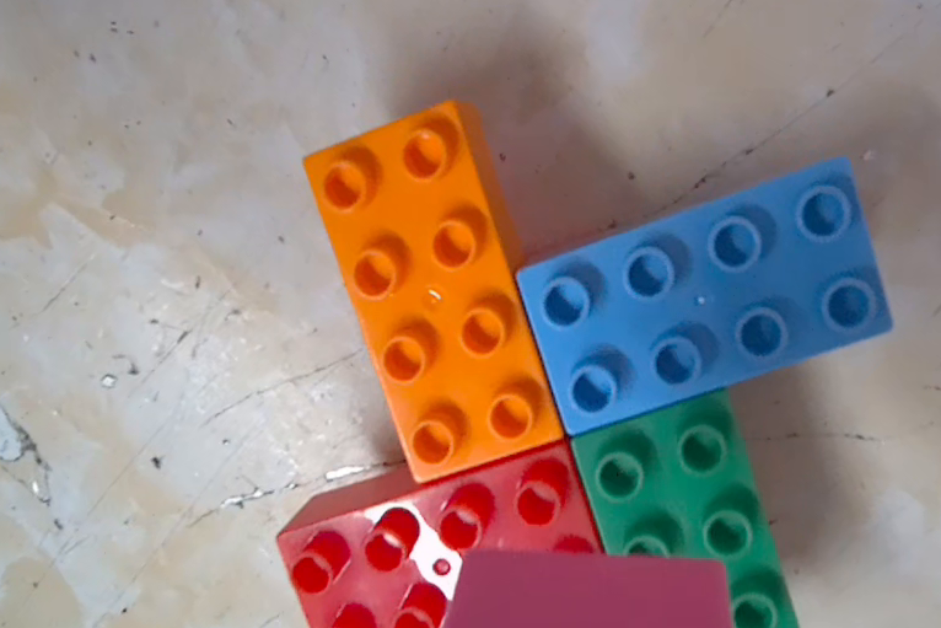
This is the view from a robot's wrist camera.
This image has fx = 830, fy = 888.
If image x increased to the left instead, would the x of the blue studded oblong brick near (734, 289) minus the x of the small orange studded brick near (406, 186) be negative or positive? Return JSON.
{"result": "negative"}
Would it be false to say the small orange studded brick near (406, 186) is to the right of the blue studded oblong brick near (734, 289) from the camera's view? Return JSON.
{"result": "yes"}
